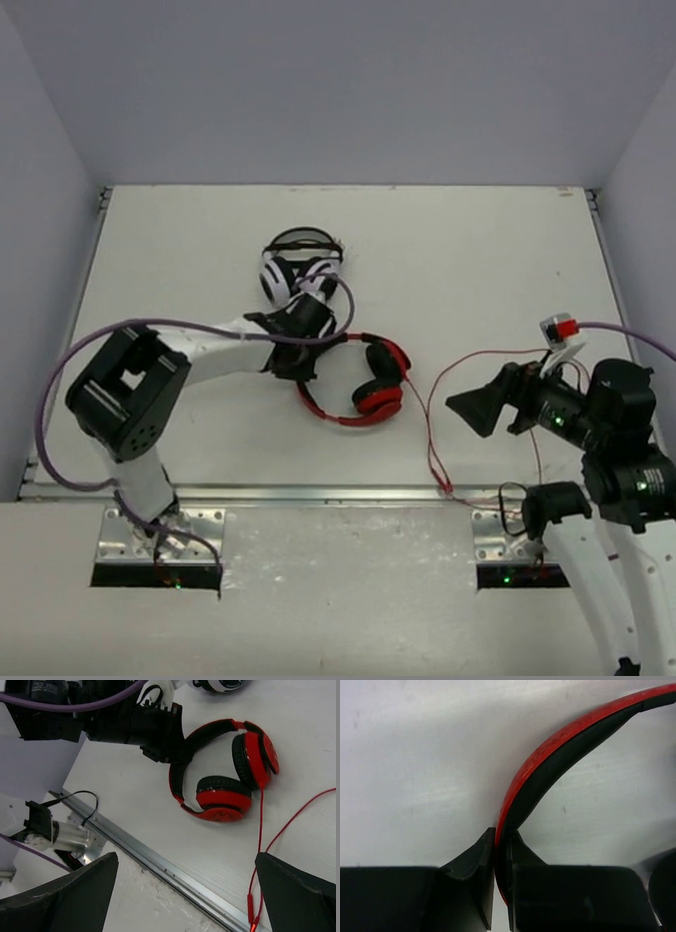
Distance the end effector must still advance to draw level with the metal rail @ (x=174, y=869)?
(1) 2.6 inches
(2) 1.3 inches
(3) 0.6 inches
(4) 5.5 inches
4
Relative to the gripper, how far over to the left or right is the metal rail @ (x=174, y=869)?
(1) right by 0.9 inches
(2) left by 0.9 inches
2
